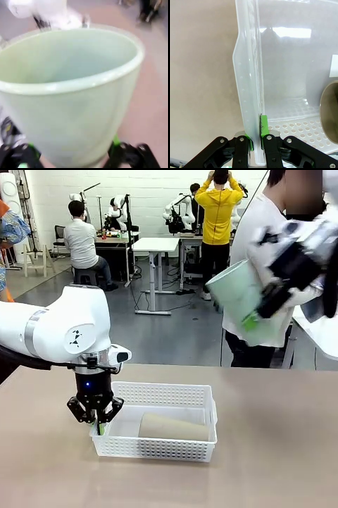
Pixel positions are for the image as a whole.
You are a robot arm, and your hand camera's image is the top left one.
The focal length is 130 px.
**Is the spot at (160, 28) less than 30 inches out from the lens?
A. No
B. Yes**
A

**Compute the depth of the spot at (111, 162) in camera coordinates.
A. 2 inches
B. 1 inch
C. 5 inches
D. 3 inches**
D

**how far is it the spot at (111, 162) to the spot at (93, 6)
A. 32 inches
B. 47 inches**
A

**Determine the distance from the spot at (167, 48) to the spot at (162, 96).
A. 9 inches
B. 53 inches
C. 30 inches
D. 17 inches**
B

